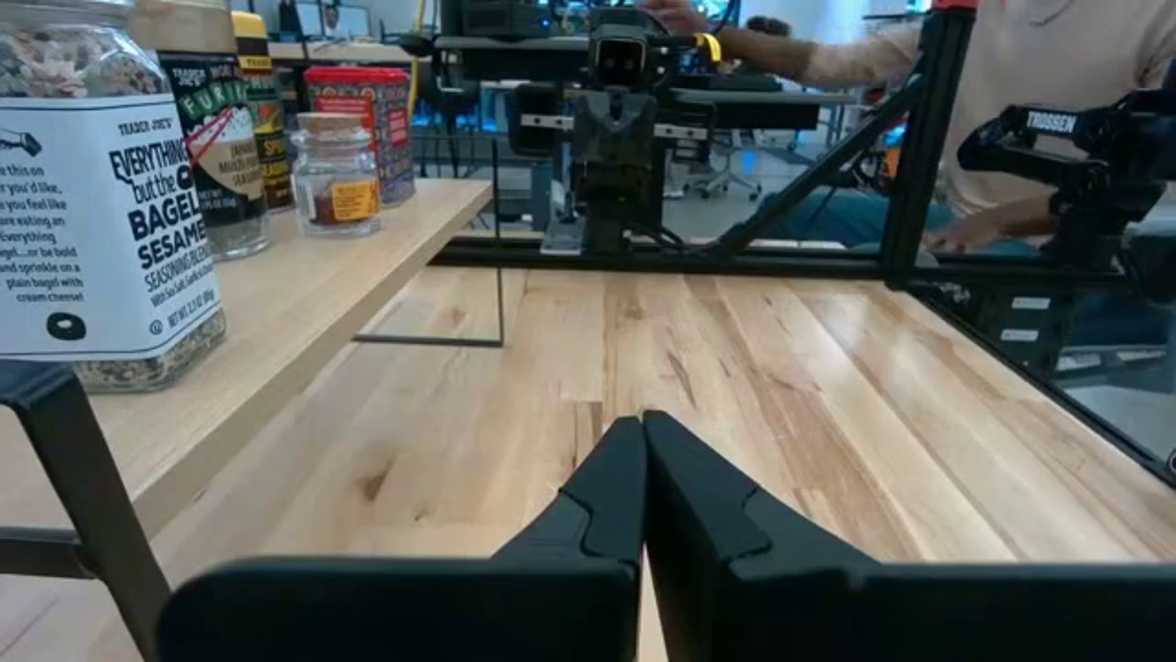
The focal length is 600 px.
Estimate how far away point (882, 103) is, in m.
0.717
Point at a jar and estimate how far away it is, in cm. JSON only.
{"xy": [337, 182], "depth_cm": 30.4}
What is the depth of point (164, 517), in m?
0.136
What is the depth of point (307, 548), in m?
0.326
